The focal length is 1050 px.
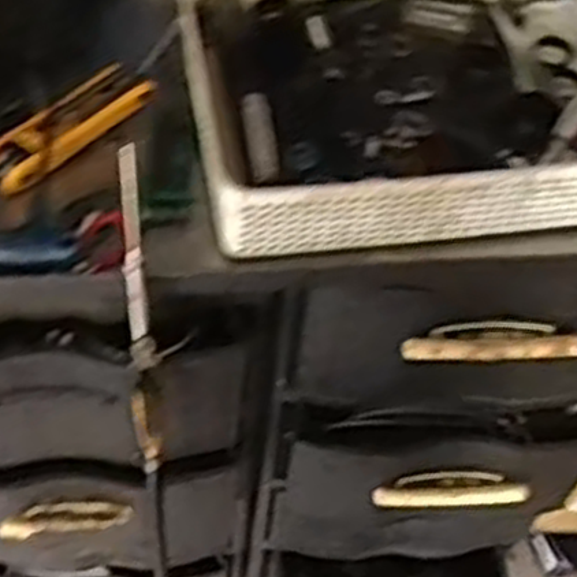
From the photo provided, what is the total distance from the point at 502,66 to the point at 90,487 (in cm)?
50.4

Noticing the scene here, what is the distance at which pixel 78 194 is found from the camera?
757mm

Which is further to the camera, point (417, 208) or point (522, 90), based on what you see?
point (522, 90)

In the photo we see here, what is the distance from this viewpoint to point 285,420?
0.967 m

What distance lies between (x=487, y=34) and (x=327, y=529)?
2.059ft

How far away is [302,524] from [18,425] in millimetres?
477

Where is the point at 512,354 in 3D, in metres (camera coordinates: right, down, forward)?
(0.173, 0.052, 0.830)

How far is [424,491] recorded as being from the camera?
982 mm

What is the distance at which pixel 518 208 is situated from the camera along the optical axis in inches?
28.68

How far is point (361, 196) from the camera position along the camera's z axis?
67.9cm

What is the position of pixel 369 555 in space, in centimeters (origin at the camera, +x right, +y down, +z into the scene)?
(10.0, 33.2, 130.8)

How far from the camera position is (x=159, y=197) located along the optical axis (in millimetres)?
737

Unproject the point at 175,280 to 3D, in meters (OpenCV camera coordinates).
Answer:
(-0.080, -0.005, 0.741)

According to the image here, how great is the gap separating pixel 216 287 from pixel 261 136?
11.7cm

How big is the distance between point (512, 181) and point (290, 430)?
366 millimetres

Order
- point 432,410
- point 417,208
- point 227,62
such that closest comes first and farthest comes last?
point 417,208, point 227,62, point 432,410

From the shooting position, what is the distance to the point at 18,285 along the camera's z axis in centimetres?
71.1

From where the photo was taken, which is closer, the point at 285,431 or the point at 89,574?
the point at 285,431

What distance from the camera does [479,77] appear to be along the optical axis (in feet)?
2.698

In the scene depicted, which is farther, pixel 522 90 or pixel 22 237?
pixel 522 90

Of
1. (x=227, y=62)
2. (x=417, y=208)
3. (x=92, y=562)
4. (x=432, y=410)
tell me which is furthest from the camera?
(x=92, y=562)

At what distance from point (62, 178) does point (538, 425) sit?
0.503 metres

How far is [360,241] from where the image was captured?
72.1 centimetres
